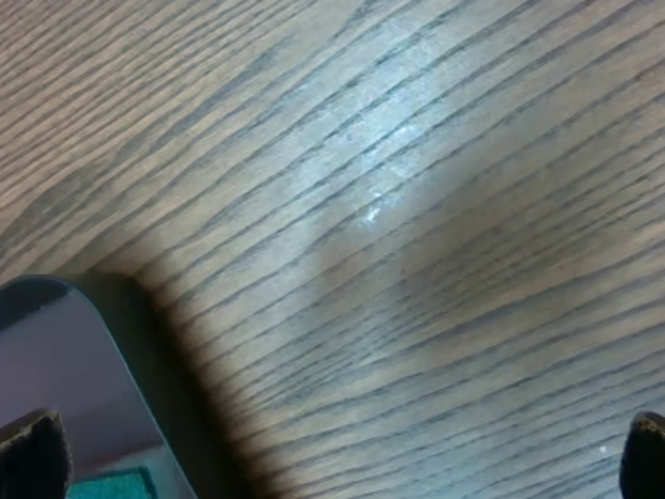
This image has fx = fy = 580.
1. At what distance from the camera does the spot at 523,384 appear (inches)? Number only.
8.3
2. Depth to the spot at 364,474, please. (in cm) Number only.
22.8
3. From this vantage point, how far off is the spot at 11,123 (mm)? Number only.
234
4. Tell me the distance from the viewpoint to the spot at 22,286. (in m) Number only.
0.198
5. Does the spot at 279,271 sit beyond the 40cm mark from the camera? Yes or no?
no
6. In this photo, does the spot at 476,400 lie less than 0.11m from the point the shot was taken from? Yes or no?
no
